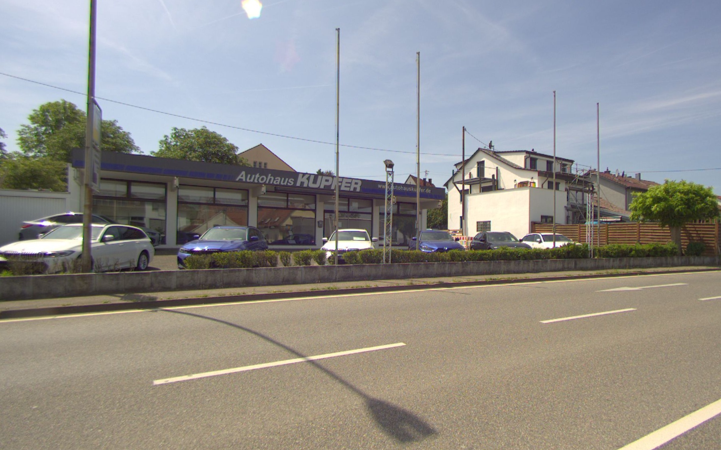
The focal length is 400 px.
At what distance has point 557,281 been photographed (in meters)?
11.9

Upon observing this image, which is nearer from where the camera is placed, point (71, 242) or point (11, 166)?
point (71, 242)

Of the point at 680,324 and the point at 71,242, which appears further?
the point at 71,242

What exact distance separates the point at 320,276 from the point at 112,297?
485 centimetres

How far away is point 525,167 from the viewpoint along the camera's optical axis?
36.1m

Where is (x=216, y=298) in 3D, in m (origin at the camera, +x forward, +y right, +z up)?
(8.05, -2.93, -1.45)

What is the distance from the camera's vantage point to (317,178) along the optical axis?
69.5ft

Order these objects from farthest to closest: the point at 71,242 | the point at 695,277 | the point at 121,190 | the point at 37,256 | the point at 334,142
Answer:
1. the point at 121,190
2. the point at 695,277
3. the point at 334,142
4. the point at 71,242
5. the point at 37,256

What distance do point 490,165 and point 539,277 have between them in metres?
28.8

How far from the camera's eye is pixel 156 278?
8.84 metres

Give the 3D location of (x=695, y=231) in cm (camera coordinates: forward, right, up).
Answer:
(2164, 1861, -36)

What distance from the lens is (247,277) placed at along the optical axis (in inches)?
386

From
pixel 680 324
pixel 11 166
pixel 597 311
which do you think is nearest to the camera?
pixel 680 324

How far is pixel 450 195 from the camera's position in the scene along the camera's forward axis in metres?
44.6

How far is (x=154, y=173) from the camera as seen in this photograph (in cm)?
1806

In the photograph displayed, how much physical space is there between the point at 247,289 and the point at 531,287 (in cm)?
730

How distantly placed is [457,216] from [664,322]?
37.5 m

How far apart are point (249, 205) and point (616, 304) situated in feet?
58.6

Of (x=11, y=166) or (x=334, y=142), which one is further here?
(x=11, y=166)

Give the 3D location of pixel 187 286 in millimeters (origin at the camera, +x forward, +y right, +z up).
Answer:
(9149, -3972, -1363)

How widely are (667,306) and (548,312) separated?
2.92 m

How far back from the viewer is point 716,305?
26.9 feet

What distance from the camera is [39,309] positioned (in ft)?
22.0
